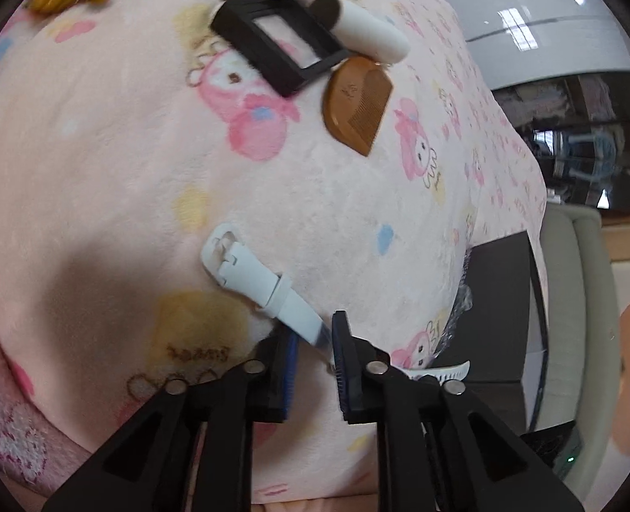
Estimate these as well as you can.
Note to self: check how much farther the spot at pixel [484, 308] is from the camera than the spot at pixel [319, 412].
4.3 in, approximately.
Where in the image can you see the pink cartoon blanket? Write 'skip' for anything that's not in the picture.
[106, 157]
